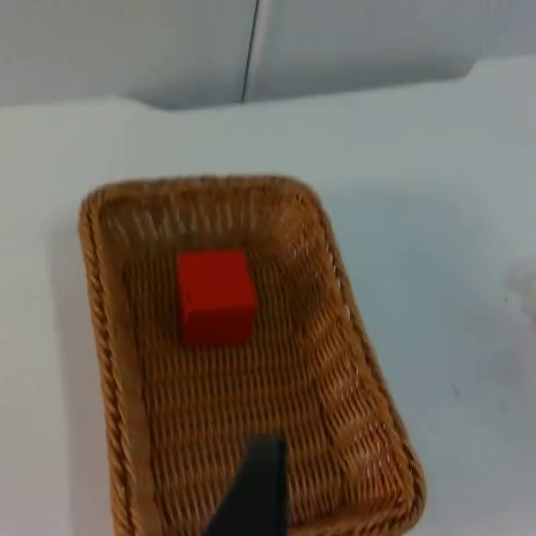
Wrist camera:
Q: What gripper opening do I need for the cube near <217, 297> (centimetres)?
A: 5.6 centimetres
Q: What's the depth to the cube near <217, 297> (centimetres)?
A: Maybe 49.4 centimetres.
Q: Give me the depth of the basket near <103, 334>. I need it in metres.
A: About 0.467 metres from the camera.
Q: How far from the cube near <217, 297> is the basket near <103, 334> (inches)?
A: That's roughly 3.2 inches.
